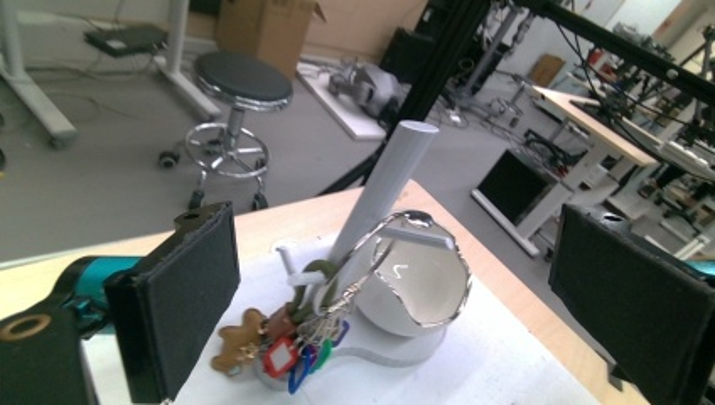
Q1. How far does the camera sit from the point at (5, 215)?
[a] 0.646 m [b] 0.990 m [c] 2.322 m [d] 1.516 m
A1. b

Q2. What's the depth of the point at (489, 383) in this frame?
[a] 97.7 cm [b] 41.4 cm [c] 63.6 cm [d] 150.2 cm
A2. b

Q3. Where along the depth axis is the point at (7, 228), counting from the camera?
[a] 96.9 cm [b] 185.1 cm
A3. a

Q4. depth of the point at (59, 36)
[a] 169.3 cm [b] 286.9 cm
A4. a

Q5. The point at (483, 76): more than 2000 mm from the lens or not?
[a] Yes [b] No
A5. a

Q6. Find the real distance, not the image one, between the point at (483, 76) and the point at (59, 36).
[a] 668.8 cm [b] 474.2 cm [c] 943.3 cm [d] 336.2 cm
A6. d

